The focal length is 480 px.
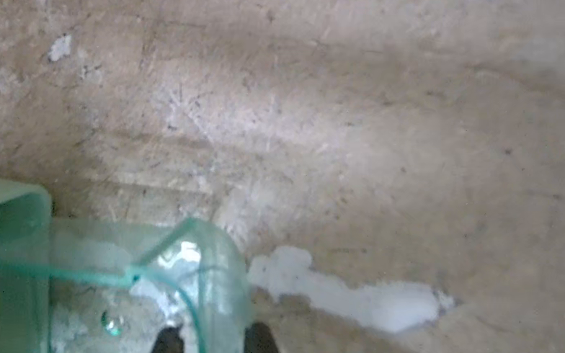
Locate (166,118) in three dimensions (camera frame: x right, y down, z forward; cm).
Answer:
(-2.8, -1.3, 11.4)

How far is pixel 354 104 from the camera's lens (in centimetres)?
10.4

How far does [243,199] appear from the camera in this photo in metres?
0.113

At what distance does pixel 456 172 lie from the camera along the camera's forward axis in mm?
102

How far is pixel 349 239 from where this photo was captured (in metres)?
0.109

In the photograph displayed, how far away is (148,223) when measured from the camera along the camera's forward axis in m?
0.120

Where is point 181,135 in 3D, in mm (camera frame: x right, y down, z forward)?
(-24, -9, 114)

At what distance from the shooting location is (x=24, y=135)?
0.125 m

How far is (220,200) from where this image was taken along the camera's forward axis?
11.5 cm

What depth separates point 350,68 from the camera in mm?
102

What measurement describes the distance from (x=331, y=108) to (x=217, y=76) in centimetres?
2.7

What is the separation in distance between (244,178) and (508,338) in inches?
2.26

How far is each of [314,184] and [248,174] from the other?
0.59 inches

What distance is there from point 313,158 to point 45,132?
0.072m

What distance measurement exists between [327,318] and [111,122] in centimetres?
6.6

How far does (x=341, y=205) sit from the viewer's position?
10.8 centimetres

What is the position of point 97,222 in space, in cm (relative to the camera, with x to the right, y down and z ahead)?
(-4.8, 1.1, 12.4)
